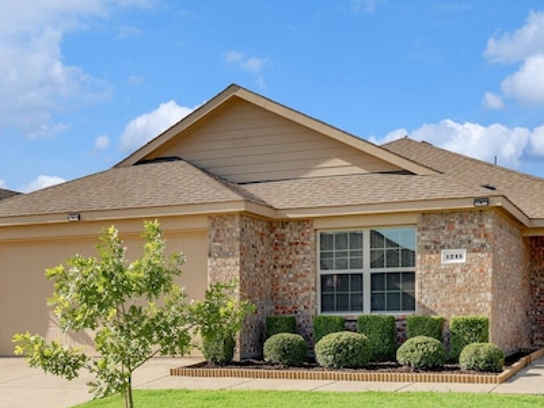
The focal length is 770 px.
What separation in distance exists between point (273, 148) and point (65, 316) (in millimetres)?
9938

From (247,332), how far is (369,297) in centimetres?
246

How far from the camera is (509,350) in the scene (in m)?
15.7

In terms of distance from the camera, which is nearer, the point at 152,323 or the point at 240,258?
the point at 152,323

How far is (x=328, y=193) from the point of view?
15.6 m

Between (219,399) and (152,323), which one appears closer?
(152,323)

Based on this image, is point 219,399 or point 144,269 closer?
point 144,269

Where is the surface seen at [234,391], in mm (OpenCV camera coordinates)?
(-546, 2690, 11025)

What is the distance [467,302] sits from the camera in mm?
13988

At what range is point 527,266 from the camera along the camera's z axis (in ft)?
58.6

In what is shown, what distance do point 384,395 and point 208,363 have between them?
431cm

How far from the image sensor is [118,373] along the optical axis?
7688mm

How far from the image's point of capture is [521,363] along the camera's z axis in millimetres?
13420

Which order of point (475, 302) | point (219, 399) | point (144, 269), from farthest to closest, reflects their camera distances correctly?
point (475, 302) → point (219, 399) → point (144, 269)

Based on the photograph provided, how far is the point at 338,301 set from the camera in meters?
15.1

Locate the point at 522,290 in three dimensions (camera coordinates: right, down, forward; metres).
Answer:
(5.68, 1.96, 17.39)

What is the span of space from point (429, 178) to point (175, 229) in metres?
5.17

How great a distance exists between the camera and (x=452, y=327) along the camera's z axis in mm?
13568

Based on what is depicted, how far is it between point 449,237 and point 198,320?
7443 millimetres

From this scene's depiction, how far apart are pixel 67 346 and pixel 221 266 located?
12.8 feet

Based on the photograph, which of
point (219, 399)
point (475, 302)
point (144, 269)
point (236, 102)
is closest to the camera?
point (144, 269)

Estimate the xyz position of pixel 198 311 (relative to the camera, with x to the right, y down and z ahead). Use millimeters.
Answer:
(-759, 1111, 7991)

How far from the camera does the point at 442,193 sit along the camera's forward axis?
46.9 feet
